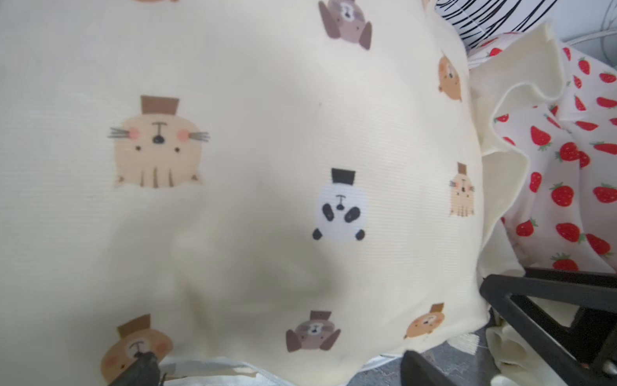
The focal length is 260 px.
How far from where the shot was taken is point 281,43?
11.0 centimetres

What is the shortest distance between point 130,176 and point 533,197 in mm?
318

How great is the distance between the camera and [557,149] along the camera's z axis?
10.63 inches

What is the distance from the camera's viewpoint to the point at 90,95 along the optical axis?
0.082 m

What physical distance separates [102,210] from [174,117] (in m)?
0.039

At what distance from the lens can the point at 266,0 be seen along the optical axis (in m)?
0.110

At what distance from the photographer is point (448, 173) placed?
0.163 metres

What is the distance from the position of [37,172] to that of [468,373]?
0.360 metres

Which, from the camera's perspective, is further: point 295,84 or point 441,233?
point 441,233

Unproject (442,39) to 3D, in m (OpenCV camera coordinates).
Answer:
(0.088, -0.096, 0.195)

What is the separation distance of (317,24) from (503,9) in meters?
0.456

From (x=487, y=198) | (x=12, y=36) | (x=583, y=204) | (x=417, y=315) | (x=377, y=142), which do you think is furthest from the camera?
(x=583, y=204)

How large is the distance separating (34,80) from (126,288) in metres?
0.071

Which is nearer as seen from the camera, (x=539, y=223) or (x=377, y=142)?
(x=377, y=142)

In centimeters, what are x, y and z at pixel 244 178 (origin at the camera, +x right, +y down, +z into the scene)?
(-2.6, -0.5, 10.2)

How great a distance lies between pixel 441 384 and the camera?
0.076m

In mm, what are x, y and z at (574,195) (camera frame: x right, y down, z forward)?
(224, 3, 253)

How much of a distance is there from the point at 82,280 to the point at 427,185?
0.523 feet

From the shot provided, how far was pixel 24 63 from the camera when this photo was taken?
0.249 ft

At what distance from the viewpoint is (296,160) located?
0.365 feet

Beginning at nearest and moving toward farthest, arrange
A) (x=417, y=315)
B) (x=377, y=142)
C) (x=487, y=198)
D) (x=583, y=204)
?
1. (x=377, y=142)
2. (x=417, y=315)
3. (x=487, y=198)
4. (x=583, y=204)

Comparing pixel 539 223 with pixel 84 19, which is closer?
pixel 84 19

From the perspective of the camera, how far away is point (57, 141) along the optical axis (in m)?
0.077
